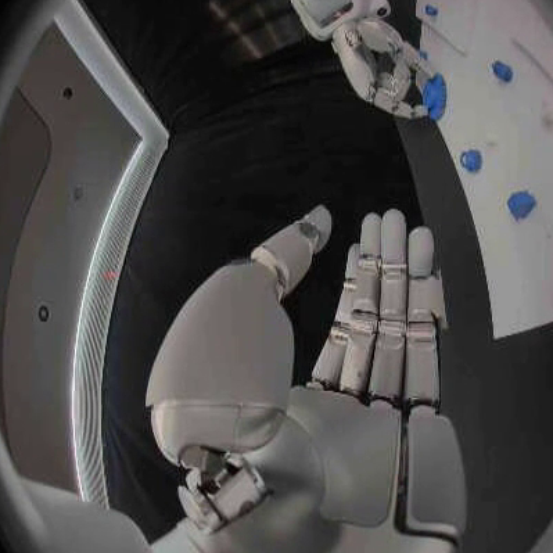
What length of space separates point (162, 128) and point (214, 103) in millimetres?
610

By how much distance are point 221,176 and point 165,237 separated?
478 millimetres

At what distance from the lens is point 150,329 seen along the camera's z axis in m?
0.959

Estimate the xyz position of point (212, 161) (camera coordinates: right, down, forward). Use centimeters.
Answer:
(-43.7, -60.8, 115.0)

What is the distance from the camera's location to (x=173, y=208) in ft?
3.870

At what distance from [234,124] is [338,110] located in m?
0.730

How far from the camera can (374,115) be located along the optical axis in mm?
761

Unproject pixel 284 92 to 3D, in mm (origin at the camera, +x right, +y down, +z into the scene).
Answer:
(25, -1024, 1084)

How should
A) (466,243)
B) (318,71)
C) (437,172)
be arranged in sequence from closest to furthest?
(466,243) < (437,172) < (318,71)

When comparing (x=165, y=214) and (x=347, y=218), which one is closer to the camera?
(x=347, y=218)

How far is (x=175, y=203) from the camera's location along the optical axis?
3.915 feet

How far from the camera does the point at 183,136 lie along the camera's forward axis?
1.492 metres

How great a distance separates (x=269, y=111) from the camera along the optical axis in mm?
1073

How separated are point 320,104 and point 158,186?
4.421 feet

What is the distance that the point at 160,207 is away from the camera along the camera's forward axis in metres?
1.261

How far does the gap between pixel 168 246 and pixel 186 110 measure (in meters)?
1.161

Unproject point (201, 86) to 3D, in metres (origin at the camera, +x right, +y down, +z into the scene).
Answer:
(-0.694, -1.306, 1.281)

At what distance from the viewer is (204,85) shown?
1.271 metres

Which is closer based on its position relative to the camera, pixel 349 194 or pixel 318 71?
pixel 349 194

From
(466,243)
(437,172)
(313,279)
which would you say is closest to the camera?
(466,243)

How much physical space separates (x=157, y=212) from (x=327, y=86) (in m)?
1.361

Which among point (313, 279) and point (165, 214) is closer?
point (313, 279)

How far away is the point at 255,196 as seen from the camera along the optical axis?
90.6 cm
